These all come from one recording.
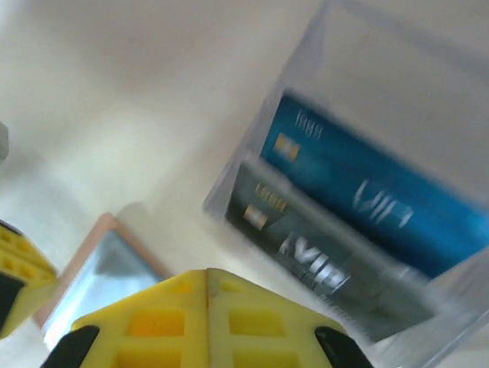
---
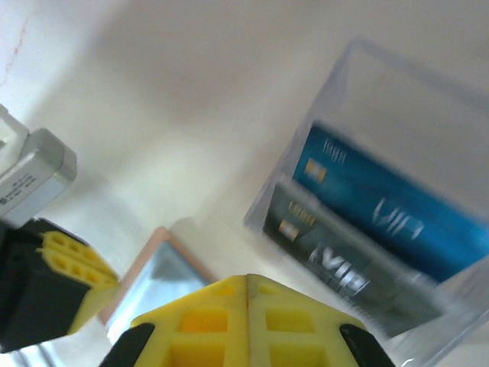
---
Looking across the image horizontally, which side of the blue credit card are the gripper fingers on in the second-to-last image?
Left.

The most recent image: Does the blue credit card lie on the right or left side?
Right.

